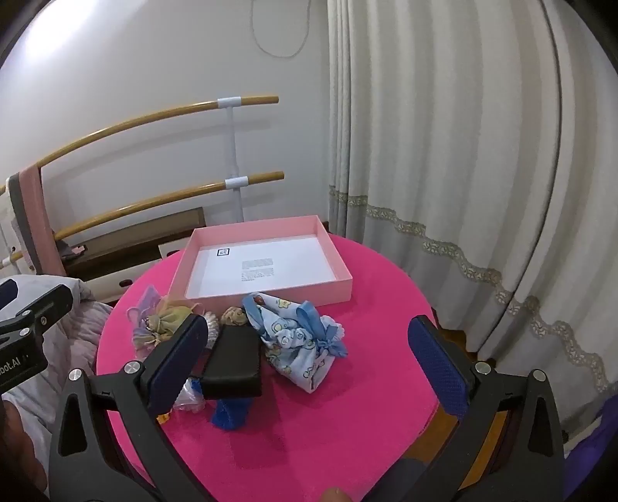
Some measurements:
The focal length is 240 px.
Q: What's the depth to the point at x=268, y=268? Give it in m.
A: The depth is 0.447 metres.
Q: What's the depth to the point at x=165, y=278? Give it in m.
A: The depth is 0.422 metres.
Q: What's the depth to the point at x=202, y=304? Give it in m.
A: The depth is 0.313 metres.
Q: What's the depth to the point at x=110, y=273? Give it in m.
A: The depth is 1.091 metres.
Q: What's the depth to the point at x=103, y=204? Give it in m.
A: The depth is 1.129 metres.
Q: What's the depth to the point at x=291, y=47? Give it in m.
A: The depth is 1.161 metres.
